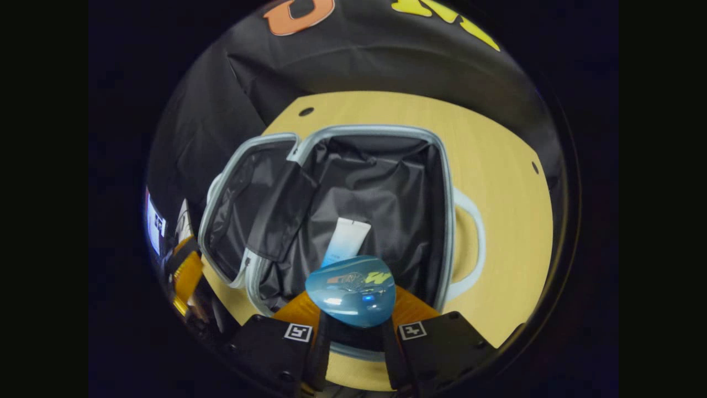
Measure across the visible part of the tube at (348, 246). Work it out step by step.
Physical size ≈ 4.4 cm
Edge pixels: (330, 240), (359, 250)
Size in the image = √((359 − 330)² + (250 − 240)²) = 31 px
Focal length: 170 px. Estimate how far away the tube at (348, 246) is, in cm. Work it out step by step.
Distance from the camera = focal length × physical size ÷ size in the image = 170 × 4.4 ÷ 31 = 24.1 cm
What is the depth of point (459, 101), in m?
0.401
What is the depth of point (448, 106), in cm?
38.2
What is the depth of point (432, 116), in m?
0.367
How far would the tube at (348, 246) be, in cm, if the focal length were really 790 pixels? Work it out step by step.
Distance from the camera = focal length × physical size ÷ size in the image = 790 × 4.4 ÷ 31 = 112.1 cm
